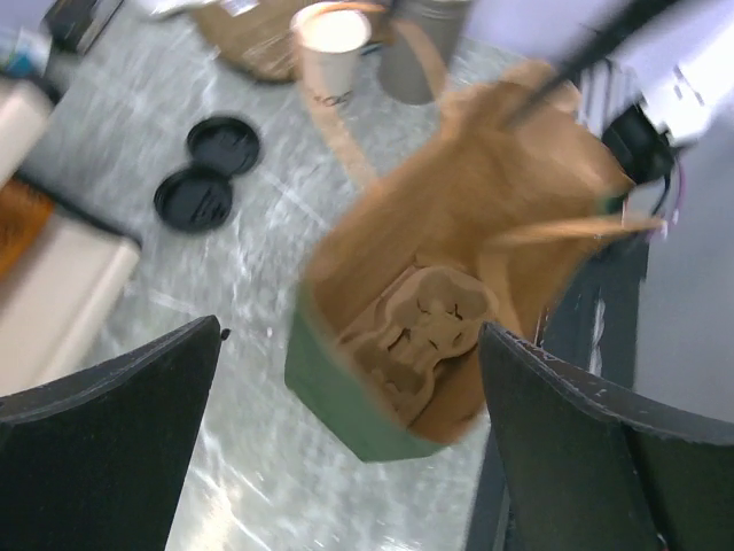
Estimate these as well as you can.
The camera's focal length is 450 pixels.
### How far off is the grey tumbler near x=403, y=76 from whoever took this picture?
62.1 cm.

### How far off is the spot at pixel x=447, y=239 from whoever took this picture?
44.8 cm.

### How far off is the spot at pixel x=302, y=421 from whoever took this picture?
45.0 cm.

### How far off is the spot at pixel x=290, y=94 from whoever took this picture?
63.3 cm.

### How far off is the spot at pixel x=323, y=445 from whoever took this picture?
44.2 cm.

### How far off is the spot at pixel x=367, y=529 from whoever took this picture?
41.7 cm.

